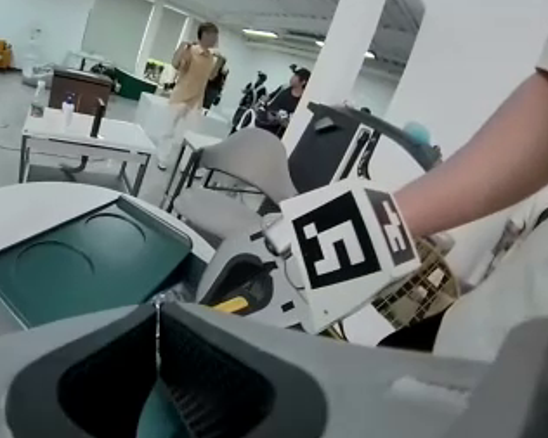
In terms of distance from the camera, by what margin does the spot at pixel (297, 187) exceed the spot at pixel (202, 203)? Tell me briefly.
0.38 meters farther.
Please determine whether the lid at (80, 257) is closer to the camera than the spot at pixel (169, 42). (yes/no)
Yes.
how far between the lid at (80, 257) and the spot at pixel (169, 42)
Tell me briefly.
About 6.16 meters.
Tell me the distance from the viewpoint to the spot at pixel (316, 153). Tell me briefly.
The depth is 1.48 meters.
From the camera, how far is the spot at pixel (280, 71)? Tell me briefly.
The camera is 5.44 meters from the spot at pixel (280, 71).
How far is the spot at pixel (202, 203) away from the spot at pixel (297, 187)? Tell me briefly.
My estimate is 0.60 meters.
Camera distance of the spot at pixel (153, 276)? Tell me briefly.
Close to 0.28 meters.
